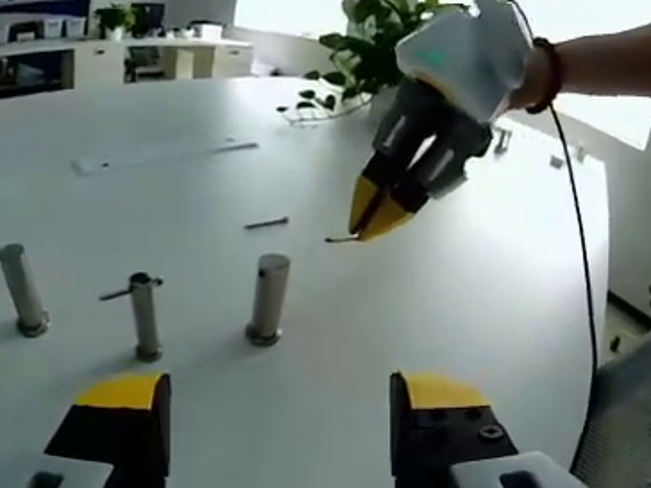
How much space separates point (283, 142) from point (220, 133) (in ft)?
0.37

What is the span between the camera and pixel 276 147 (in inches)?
24.27

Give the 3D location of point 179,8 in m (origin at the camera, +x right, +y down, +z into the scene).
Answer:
(-2.025, -3.420, 4.425)

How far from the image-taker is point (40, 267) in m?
0.26

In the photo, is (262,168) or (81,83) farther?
(81,83)

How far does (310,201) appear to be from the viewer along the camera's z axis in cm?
46.4

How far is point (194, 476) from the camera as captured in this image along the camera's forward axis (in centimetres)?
16.4

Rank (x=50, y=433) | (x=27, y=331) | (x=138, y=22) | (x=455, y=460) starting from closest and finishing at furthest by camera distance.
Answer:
1. (x=455, y=460)
2. (x=50, y=433)
3. (x=27, y=331)
4. (x=138, y=22)

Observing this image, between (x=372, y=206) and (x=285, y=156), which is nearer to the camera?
(x=372, y=206)

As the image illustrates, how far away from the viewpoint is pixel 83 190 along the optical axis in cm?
37.4

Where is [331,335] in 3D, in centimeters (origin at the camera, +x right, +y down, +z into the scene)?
(0.6, 6.8, 28.0)

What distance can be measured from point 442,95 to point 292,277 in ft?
0.63

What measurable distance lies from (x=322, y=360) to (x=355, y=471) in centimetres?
8.6

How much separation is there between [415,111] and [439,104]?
0.02 m

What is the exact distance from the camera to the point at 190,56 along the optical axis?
304.0 centimetres

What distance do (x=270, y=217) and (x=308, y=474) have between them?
0.28 meters

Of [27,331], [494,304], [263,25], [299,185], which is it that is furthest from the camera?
[263,25]

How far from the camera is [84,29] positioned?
3.48 m

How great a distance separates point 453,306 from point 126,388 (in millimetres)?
305

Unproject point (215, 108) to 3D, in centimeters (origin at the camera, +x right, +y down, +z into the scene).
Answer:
(-24.2, -30.4, 78.4)

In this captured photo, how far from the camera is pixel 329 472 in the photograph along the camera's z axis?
0.18m

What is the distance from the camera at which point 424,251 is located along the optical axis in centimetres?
41.7

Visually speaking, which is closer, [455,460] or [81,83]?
[455,460]
